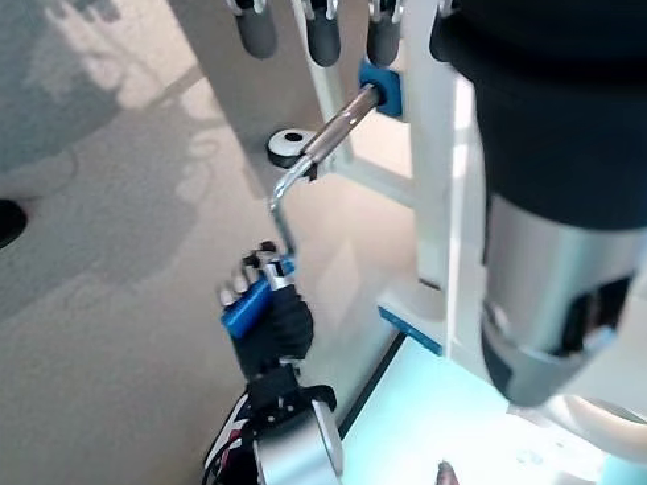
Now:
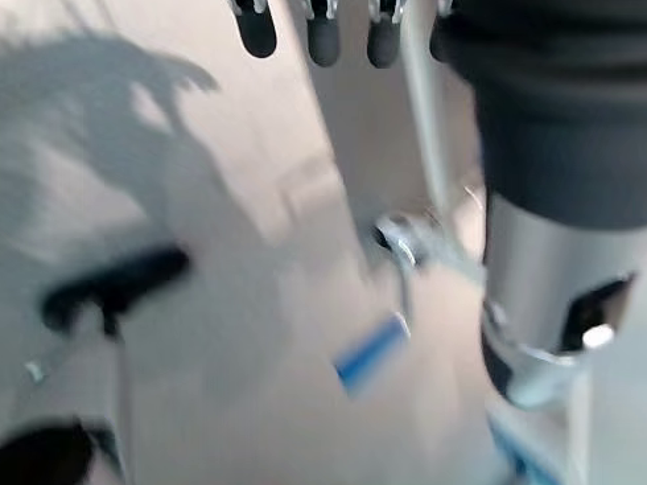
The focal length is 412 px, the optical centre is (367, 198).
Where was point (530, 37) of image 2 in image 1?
on the gripper
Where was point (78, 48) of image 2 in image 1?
out of view
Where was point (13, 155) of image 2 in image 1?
out of view
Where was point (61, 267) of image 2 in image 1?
out of view
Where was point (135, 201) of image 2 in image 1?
out of view
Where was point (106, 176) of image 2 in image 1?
out of view
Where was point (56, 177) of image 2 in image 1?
out of view
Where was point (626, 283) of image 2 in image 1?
on the gripper
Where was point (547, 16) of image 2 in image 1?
on the gripper
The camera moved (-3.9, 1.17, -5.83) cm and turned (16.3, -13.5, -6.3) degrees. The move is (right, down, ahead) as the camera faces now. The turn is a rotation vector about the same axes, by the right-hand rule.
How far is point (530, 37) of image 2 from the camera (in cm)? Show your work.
In image 1: it moves with the camera, so can't triangulate
Depth ≈ 6.9 cm
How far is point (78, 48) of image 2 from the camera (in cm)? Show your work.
In image 1: out of view, so can't triangulate
Depth ≈ 54.6 cm
